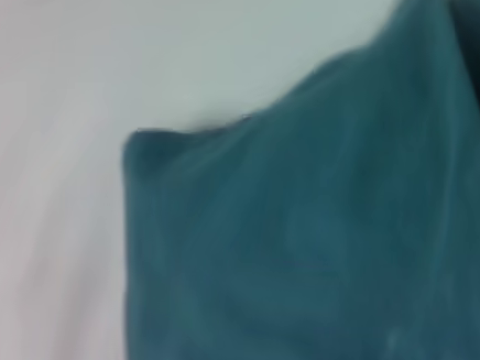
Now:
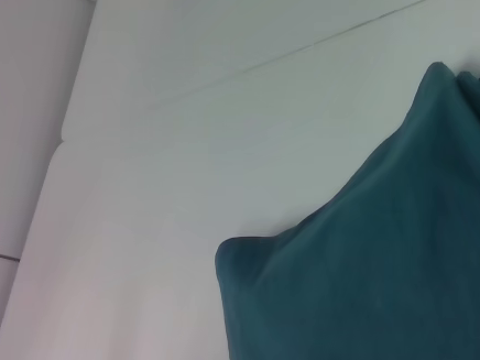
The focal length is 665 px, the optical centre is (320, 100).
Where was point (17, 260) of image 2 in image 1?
out of view
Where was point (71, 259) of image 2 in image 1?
out of view
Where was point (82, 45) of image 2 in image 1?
out of view
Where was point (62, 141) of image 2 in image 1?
out of view
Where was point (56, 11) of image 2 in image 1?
out of view
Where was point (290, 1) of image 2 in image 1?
out of view
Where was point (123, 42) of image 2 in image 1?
out of view
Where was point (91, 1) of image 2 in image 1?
out of view
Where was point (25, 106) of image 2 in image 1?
out of view
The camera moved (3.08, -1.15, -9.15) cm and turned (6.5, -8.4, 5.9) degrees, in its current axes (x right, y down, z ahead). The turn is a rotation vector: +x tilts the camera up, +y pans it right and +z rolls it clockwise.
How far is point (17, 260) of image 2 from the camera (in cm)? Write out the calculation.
Match in image 1: out of view, so can't triangulate
Depth by eye ≈ 85.6 cm
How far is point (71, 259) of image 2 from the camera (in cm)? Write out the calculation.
Match in image 1: out of view, so can't triangulate
Depth by eye ≈ 74.0 cm
